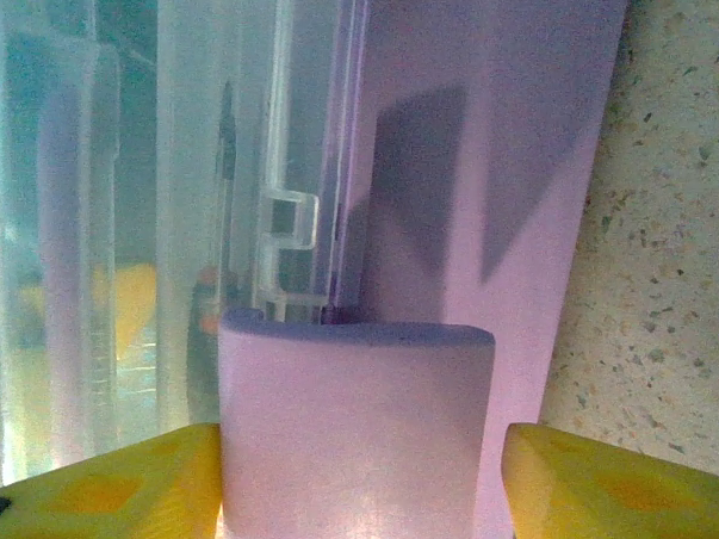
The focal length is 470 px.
### Which is farther from the spot the photo was taken from, the spot at (659, 311) or the spot at (278, 407)?
the spot at (659, 311)

### How much distance separates the camera from the spot at (593, 125)?
11.5 cm

### Depth reading at the spot at (659, 499)?
6.7 cm

### camera to the spot at (605, 313) distance pls
12.4 cm

### Determine the distance from the spot at (278, 407) to the spot at (601, 318).
9.2 cm

### Please determine whether the spot at (603, 458) is closer to the camera than the spot at (601, 318). True or false?
true

